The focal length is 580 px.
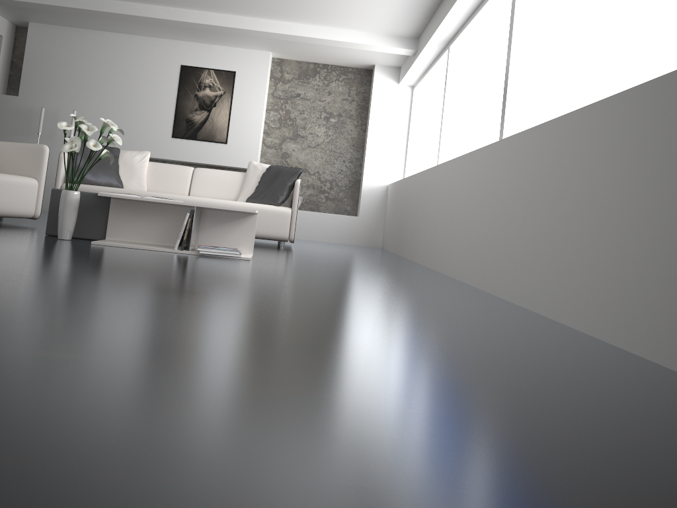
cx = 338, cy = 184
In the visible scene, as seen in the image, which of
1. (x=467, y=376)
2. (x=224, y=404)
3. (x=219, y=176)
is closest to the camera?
(x=224, y=404)

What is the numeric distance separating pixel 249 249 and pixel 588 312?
2.35 metres

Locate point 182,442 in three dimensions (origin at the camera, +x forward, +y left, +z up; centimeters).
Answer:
(76, 20, -34)

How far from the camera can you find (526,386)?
125cm

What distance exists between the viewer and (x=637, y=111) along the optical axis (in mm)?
1937

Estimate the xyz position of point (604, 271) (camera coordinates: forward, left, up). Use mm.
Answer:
(2033, -929, -305)

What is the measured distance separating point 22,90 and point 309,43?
12.8ft

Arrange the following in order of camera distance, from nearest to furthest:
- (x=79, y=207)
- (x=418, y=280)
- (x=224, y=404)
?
(x=224, y=404), (x=418, y=280), (x=79, y=207)

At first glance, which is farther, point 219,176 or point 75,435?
point 219,176

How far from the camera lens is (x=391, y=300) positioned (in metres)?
2.44

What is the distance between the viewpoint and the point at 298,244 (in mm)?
6389

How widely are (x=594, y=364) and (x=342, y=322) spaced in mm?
714

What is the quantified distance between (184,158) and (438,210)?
4.26 m

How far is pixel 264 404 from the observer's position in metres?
0.95

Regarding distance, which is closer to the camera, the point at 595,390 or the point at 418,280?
the point at 595,390

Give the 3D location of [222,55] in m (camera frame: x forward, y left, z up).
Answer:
(7.94, 1.58, 1.76)

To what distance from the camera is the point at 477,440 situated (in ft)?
2.92

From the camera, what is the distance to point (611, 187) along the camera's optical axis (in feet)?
6.72

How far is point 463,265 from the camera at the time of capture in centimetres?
381

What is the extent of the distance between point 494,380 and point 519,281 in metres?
1.62

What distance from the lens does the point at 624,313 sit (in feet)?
6.17

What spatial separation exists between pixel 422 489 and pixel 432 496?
0.06 feet

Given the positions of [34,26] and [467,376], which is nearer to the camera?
[467,376]
